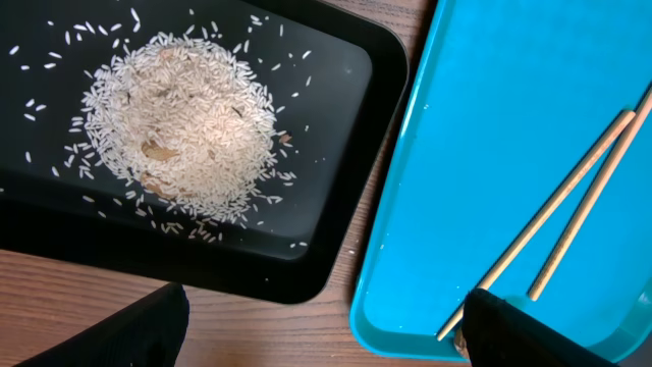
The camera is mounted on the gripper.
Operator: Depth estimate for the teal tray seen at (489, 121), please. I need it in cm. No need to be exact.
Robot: 24
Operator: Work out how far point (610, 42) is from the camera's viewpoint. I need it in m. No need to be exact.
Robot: 0.23
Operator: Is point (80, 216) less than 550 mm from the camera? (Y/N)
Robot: Y
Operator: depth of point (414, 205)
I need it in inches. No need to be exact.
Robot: 10
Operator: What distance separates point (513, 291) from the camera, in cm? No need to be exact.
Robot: 30
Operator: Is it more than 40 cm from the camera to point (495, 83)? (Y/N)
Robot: N
